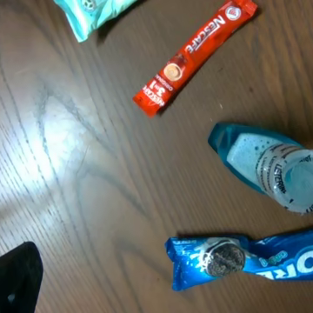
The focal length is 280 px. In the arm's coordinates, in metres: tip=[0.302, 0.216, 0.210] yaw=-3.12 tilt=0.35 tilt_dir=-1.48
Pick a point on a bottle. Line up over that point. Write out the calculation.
Bottle: pixel (275, 165)
Where the gripper would land: (178, 171)
Error right in the picture ≈ 0.049 m
Error up in the picture ≈ 0.027 m
Picture right, in the arm's axes = (cos(yaw), sin(yaw)) = (cos(-3.12), sin(-3.12)) = (-1.000, -0.022)
Picture up, in the arm's axes = (-sin(yaw), cos(yaw)) = (0.022, -1.000)
Move = error right × picture right + error up × picture up = 0.049 × (-1.000, -0.022) + 0.027 × (0.022, -1.000) = (-0.048, -0.028) m
Goal = tip + move = (0.302, 0.216) + (-0.048, -0.028) = (0.254, 0.188) m
Distance to move = √((-0.048)² + (-0.028)²) = 0.056 m
Lined up already (within 0.02 m)? 0.056 ≥ 0.02, so no
